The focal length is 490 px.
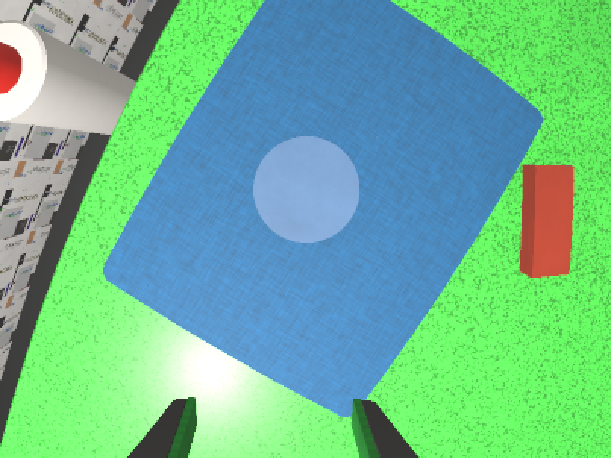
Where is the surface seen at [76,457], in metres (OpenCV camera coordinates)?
(-0.228, 0.232, 0.419)

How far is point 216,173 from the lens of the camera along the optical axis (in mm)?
389

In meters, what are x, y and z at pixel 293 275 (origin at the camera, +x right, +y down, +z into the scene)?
(-0.010, 0.038, 0.405)

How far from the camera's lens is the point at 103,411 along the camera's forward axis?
41.4 centimetres

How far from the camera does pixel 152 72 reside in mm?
375

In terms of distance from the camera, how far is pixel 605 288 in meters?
0.427

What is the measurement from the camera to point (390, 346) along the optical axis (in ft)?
1.375

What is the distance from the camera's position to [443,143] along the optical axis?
0.397 meters

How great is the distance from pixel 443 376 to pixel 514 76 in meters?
0.278

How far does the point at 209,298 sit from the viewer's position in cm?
40.3

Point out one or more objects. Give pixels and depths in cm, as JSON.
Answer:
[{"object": "block", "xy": [546, 220], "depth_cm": 38.7}, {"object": "coaster", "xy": [307, 188], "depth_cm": 39.1}]

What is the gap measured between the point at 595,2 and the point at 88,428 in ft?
2.116

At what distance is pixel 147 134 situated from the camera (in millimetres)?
382
